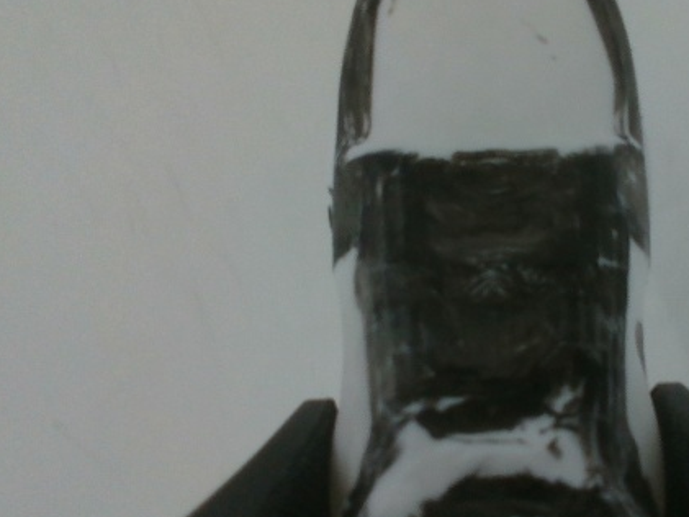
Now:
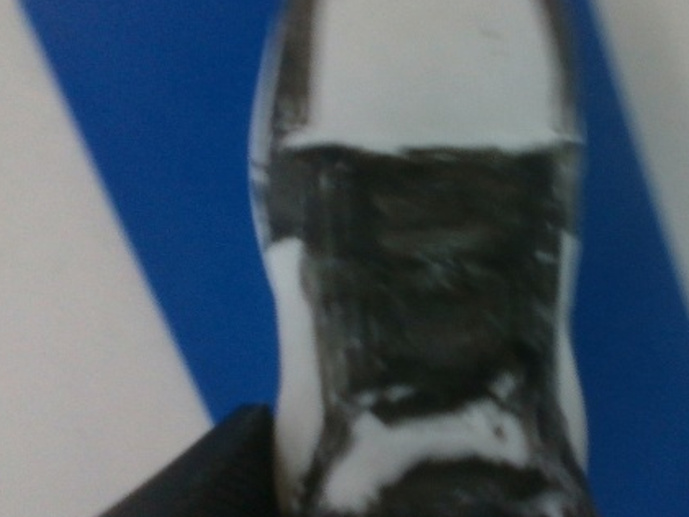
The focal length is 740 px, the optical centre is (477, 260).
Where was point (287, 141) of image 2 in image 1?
moved
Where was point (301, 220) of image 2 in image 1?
moved
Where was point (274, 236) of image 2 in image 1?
moved
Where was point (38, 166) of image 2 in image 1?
out of view
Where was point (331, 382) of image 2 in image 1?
moved
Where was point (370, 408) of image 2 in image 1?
moved
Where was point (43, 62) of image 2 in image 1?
out of view
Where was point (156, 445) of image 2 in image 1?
out of view
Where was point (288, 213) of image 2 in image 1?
moved
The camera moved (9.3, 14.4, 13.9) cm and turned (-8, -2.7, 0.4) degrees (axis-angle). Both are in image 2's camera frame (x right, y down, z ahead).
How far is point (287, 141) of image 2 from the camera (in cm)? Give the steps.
In image 1: it moved, so can't triangulate
Depth ≈ 9.6 cm
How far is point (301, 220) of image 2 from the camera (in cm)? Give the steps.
In image 1: it moved, so can't triangulate
Depth ≈ 9.5 cm
